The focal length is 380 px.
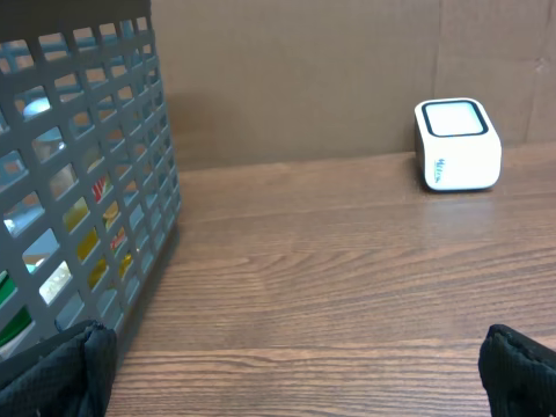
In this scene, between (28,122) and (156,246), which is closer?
(28,122)

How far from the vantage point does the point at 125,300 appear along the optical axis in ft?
0.959

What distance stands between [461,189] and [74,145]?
0.432m

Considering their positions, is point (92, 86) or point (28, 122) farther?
point (92, 86)

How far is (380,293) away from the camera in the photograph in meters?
0.338

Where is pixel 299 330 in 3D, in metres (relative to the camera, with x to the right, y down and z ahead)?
(0.018, 0.102, 0.313)

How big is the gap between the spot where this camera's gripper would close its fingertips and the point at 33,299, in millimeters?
157

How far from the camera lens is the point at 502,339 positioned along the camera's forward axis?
8.4cm

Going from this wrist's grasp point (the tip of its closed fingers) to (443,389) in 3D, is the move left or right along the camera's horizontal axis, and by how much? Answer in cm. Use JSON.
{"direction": "right", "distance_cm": 11.0}

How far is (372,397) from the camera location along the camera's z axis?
253mm

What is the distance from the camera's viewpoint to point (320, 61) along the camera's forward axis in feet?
1.827

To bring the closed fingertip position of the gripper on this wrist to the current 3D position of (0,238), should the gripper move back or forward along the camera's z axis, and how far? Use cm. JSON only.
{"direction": "forward", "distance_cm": 7.8}

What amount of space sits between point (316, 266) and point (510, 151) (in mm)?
385

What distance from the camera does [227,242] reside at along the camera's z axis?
444mm

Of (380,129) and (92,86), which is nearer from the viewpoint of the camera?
(92,86)

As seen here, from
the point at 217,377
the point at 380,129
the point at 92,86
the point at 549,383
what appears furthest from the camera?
the point at 380,129

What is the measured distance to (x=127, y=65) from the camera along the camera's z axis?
30.8 centimetres

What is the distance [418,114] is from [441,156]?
0.083m

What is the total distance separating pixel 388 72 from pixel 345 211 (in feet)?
0.771

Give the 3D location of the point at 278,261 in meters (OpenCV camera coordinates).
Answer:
(0.001, 0.056, 0.400)

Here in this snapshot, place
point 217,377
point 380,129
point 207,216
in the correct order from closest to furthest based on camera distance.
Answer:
point 217,377 → point 207,216 → point 380,129

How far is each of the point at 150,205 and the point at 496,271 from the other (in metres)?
0.326

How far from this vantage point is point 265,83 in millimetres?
582

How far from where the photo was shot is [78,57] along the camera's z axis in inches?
9.33

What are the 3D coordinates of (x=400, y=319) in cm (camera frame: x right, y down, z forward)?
(10.2, 9.2, 31.0)

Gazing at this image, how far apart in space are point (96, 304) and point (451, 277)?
0.295 metres

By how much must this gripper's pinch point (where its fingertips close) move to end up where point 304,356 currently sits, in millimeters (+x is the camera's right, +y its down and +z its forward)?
(18, 81, 196)
